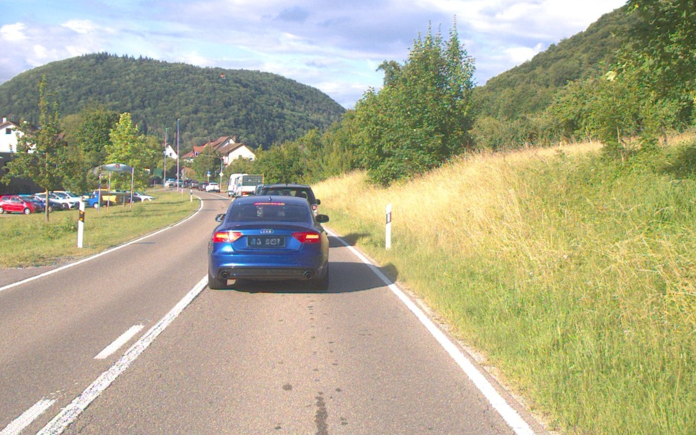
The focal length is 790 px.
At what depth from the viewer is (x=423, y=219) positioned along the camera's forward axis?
22706 millimetres

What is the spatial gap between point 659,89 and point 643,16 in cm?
107

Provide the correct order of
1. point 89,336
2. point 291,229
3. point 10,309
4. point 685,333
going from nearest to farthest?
point 685,333 < point 89,336 < point 10,309 < point 291,229

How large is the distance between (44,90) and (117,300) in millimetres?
32718

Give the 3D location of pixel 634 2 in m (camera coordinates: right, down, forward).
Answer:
(3.97, -2.85, 10.90)

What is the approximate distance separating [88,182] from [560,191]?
124 ft

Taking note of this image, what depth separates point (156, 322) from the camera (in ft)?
29.2

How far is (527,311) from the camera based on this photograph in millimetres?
9152

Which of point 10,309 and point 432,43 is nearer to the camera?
point 10,309

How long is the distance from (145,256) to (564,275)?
385 inches

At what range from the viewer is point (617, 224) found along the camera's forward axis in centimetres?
1296

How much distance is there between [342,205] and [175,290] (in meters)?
31.9

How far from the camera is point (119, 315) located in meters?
9.49

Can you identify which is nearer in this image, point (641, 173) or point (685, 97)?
point (685, 97)

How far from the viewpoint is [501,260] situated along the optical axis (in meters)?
13.9

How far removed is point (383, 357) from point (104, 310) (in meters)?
4.22

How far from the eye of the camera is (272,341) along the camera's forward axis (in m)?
7.97

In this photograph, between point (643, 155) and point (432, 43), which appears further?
point (432, 43)

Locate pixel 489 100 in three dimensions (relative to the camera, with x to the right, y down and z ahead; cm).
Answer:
(732, -578, 4093)

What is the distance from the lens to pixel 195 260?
16874 millimetres

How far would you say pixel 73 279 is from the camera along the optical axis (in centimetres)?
1311

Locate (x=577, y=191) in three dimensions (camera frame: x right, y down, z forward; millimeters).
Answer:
(5543, -592, 19153)

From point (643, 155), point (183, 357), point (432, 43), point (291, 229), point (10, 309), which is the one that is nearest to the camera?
point (183, 357)
